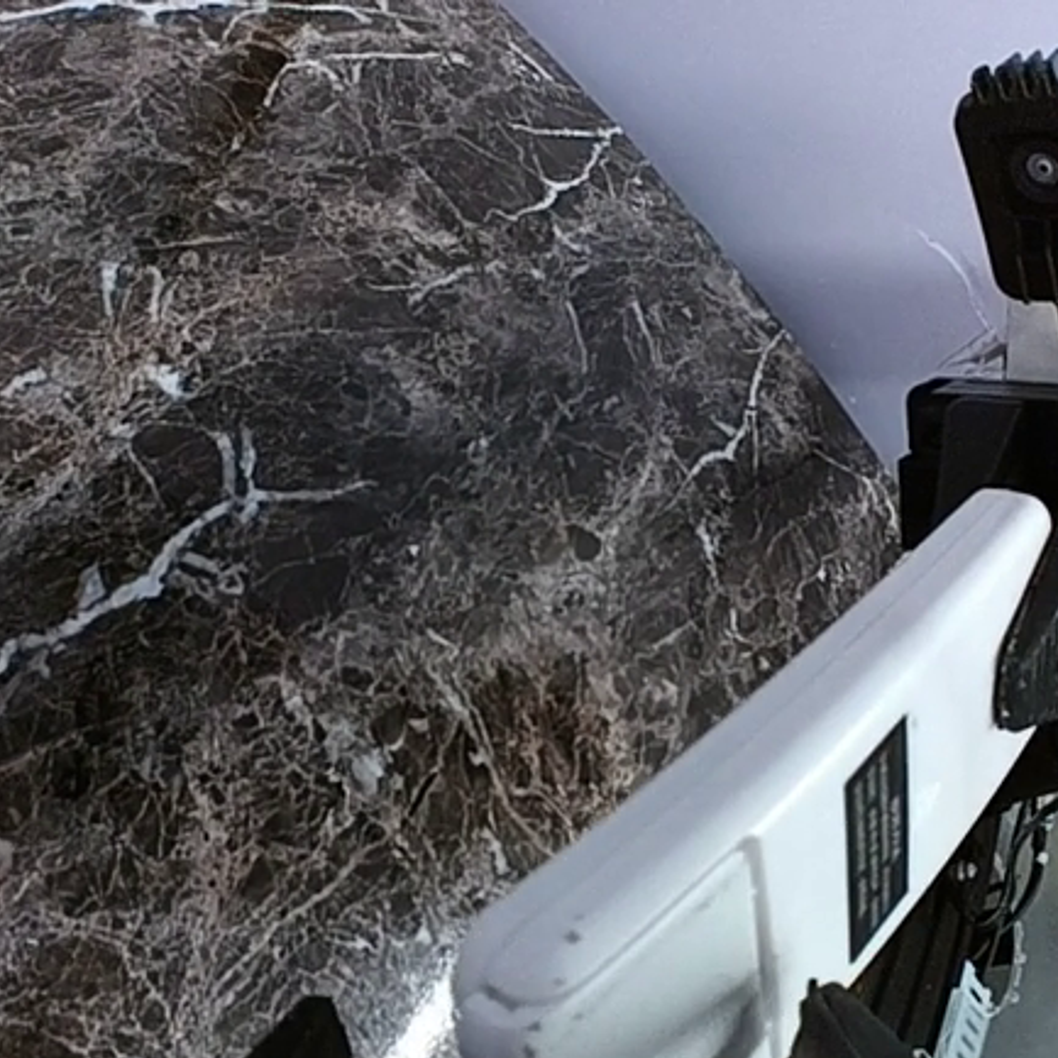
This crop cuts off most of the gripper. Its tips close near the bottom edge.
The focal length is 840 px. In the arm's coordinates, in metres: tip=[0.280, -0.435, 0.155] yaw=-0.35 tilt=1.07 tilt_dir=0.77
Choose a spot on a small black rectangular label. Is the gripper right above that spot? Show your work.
Small black rectangular label: pixel (878, 792)
Going straight down, the gripper lands at: (576, 1034)
Error right in the image ≈ 0.031 m
Error up in the image ≈ 0.029 m
Image right, in the arm's axes = (cos(yaw), sin(yaw)) = (cos(-0.35), sin(-0.35)) = (0.939, -0.343)
Image up, in the arm's axes = (-sin(yaw), cos(yaw)) = (0.343, 0.939)
Move = error right × image right + error up × image up = 0.031 × (0.939, -0.343) + 0.029 × (0.343, 0.939) = (0.039, 0.017) m
Target = tip + move = (0.280, -0.435) + (0.039, 0.017) = (0.319, -0.418) m
Distance to move = √(0.039² + 0.017²) = 0.043 m
Lined up (within 0.02 m)? 0.043 ≥ 0.02, so no
